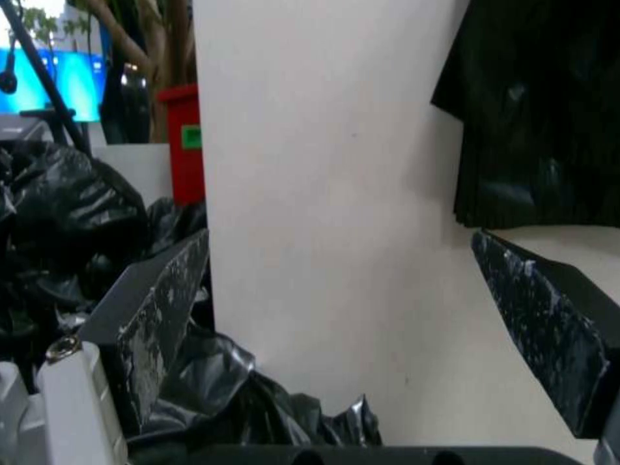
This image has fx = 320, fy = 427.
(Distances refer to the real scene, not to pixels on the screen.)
dist the spot at (277, 402) to the spot at (433, 154)?

364 mm

Please report the distance between the lens and the spot at (433, 154).

497 mm

Estimate the distance that separates the spot at (383, 129) and the spot at (82, 67).

4252 mm

am i right that the spot at (82, 67) is further from camera than the spot at (383, 129)
(Y/N)

Y

Compute the depth of the spot at (277, 402) in camera coordinates.

442 mm

Camera distance of the spot at (450, 331)?

533 mm

